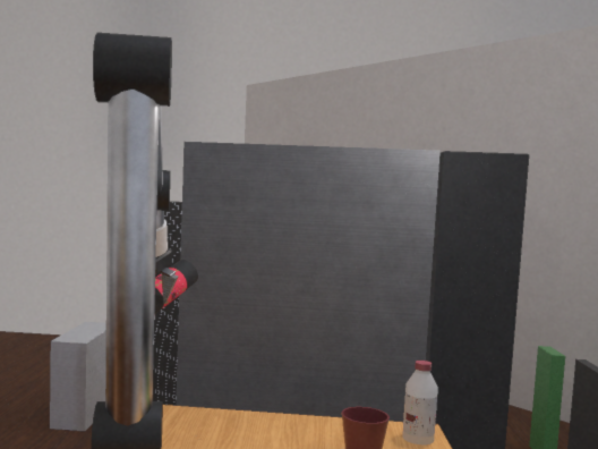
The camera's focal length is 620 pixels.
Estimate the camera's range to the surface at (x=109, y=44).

Roughly 0.67 m.

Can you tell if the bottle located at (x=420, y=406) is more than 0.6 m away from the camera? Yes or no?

Yes.

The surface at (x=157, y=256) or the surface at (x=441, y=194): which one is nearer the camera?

The surface at (x=157, y=256).

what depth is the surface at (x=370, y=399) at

Roughly 1.55 m.

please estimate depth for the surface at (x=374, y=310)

Roughly 1.54 m.

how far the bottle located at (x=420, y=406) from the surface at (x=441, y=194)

Roughly 1.00 m.

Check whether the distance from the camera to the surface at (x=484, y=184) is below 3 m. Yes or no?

Yes.

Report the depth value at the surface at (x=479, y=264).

Roughly 2.07 m.

